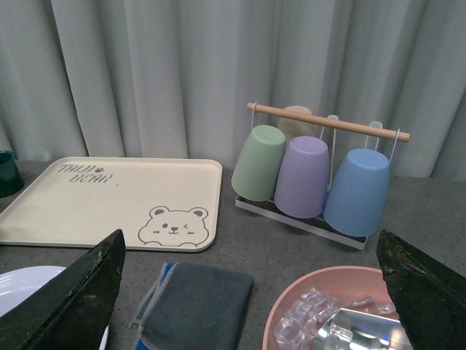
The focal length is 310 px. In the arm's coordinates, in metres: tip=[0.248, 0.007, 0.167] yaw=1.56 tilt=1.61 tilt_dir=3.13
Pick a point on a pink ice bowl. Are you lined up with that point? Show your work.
Pink ice bowl: at (287, 300)
Spot straight below the gripper: below the image
Offset right in the image ≈ 0.055 m
Offset up in the image ≈ 0.137 m
Image right, in the arm's axes = (cos(yaw), sin(yaw)) = (cos(1.56), sin(1.56)) = (0.011, 1.000)
Image up, in the arm's axes = (-sin(yaw), cos(yaw)) = (-1.000, 0.011)
Move = offset right × image right + offset up × image up = 0.055 × (0.011, 1.000) + 0.137 × (-1.000, 0.011) = (-0.136, 0.057) m
Target = tip + move = (0.248, 0.007) + (-0.136, 0.057) = (0.112, 0.064) m
Length of the move = √((-0.136)² + 0.057²) = 0.147 m
Lined up (within 0.02 m)? 0.147 ≥ 0.02, so no
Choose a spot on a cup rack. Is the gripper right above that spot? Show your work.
Cup rack: at (333, 123)
Spot straight below the gripper: below the image
Offset right in the image ≈ 0.168 m
Offset up in the image ≈ 0.389 m
Image right, in the arm's axes = (cos(yaw), sin(yaw)) = (cos(1.56), sin(1.56)) = (0.011, 1.000)
Image up, in the arm's axes = (-sin(yaw), cos(yaw)) = (-1.000, 0.011)
Move = offset right × image right + offset up × image up = 0.168 × (0.011, 1.000) + 0.389 × (-1.000, 0.011) = (-0.387, 0.172) m
Target = tip + move = (0.248, 0.007) + (-0.387, 0.172) = (-0.139, 0.179) m
Length of the move = √((-0.387)² + 0.172²) = 0.424 m
Lined up (within 0.02 m)? 0.424 ≥ 0.02, so no
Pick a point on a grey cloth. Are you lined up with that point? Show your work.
Grey cloth: at (196, 307)
Spot straight below the gripper: below the image
Offset right in the image ≈ -0.046 m
Offset up in the image ≈ 0.179 m
Image right, in the arm's axes = (cos(yaw), sin(yaw)) = (cos(1.56), sin(1.56)) = (0.011, 1.000)
Image up, in the arm's axes = (-sin(yaw), cos(yaw)) = (-1.000, 0.011)
Move = offset right × image right + offset up × image up = -0.046 × (0.011, 1.000) + 0.179 × (-1.000, 0.011) = (-0.180, -0.044) m
Target = tip + move = (0.248, 0.007) + (-0.180, -0.044) = (0.068, -0.037) m
Length of the move = √((-0.180)² + (-0.044)²) = 0.185 m
Lined up (within 0.02 m)? 0.185 ≥ 0.02, so no
